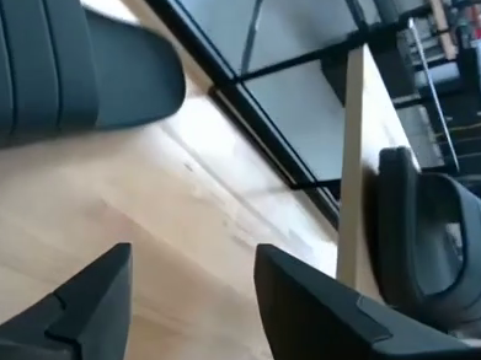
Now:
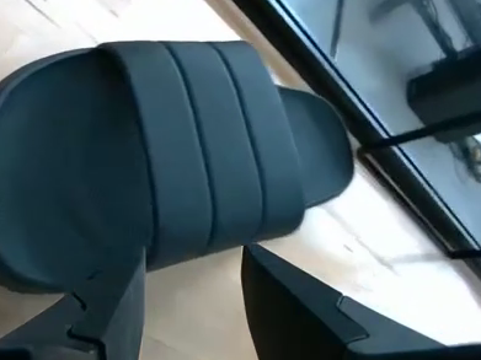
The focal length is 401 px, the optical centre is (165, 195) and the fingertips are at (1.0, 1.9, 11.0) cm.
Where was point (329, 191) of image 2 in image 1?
[159, 111]
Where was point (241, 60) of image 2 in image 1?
out of view
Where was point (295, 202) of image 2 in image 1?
[89, 99]
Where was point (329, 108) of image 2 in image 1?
[168, 45]
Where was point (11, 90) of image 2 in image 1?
out of view
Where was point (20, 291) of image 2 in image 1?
out of view
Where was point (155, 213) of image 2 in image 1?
out of view
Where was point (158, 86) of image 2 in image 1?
out of view
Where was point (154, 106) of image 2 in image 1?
out of view
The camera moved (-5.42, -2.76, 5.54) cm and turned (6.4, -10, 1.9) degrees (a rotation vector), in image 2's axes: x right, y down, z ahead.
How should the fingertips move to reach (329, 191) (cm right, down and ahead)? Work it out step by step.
Match in image 1: (159, 111)
Lens distortion: small
With the camera's turn undone = (159, 111) rotated by (-6.4, 10, -1.9) degrees = (227, 155)
Shift in x = 227 − 329 = -102 px
Pixels from centre = 227 − 165 = 62 px
Depth = (focal length × move right − pixels from centre × move ahead) / shift = (401 × (-5.42) − 62 × 5.54) / (-102) = (-2173.42 − 343.48) / (-102) = -2516.9 / (-102) = 24.7 cm
Right of the camera = (x − centre x) × depth / focal length = (329 − 165) × 24.7 / 401 = 10.1 cm
Down from the camera = (y − centre y) × depth / focal length = (191 − 195) × 24.7 / 401 = -0.2 cm
From the fingertips = (right, down, depth) − fingertips = (10.1, -0.2, 24.7) − (1.0, 1.9, 11.0) = (9.1, -2.1, 13.7) cm
Between the fingers? no
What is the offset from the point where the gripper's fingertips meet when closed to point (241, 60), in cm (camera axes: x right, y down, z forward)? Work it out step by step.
Match in image 1: out of view, so can't triangulate
Estimated depth ≈ 16.4 cm
Right of the camera = (x − centre x) × depth / focal length = (241 − 165) × 16.4 / 401 = 3.1 cm
Down from the camera = (y − centre y) × depth / focal length = (60 − 195) × 16.4 / 401 = -5.5 cm
From the fingertips = (right, down, depth) − fingertips = (3.1, -5.5, 16.4) − (1.0, 1.9, 11.0) = (2.1, -7.4, 5.4) cm
Between the fingers? no
